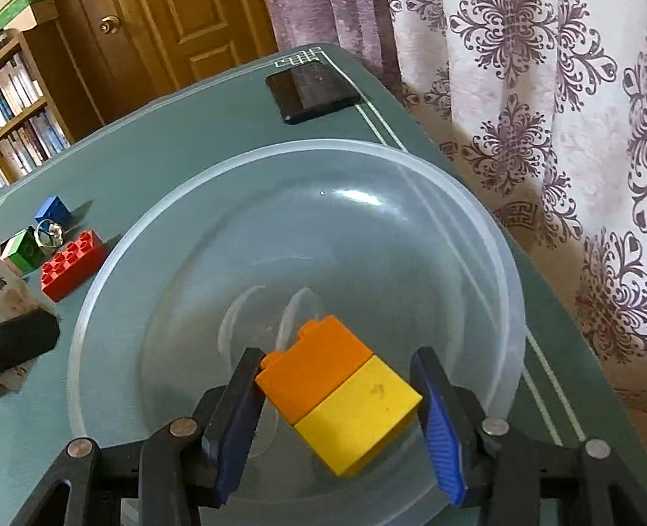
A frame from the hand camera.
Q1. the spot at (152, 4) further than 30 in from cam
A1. yep

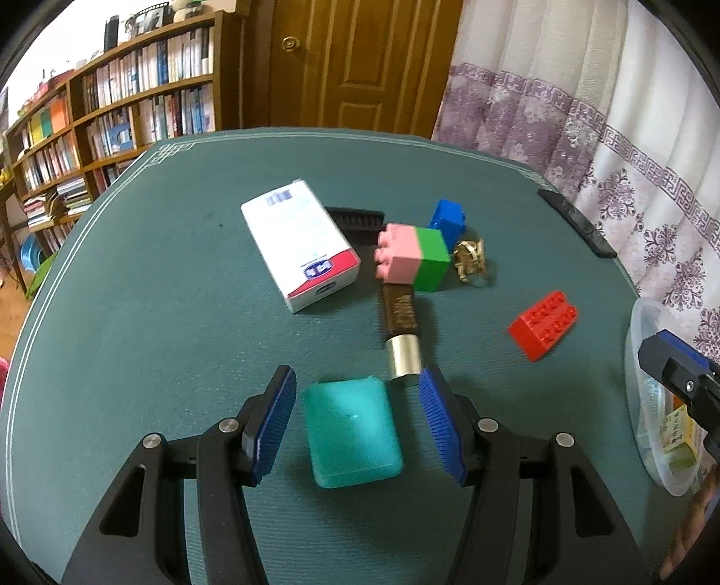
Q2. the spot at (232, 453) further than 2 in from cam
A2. yep

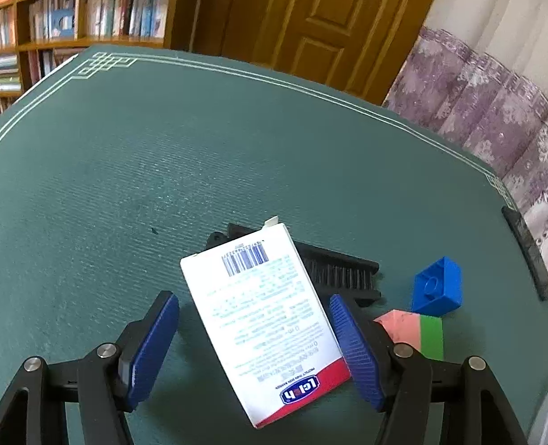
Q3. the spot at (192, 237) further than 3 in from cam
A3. yep

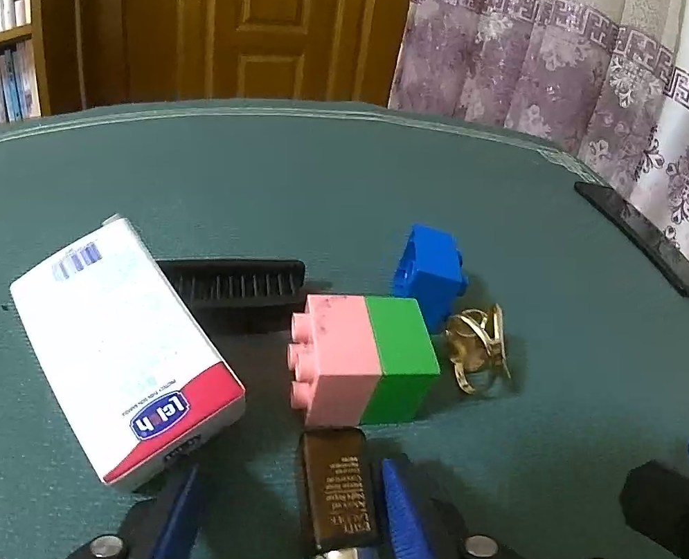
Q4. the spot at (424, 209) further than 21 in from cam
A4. nope

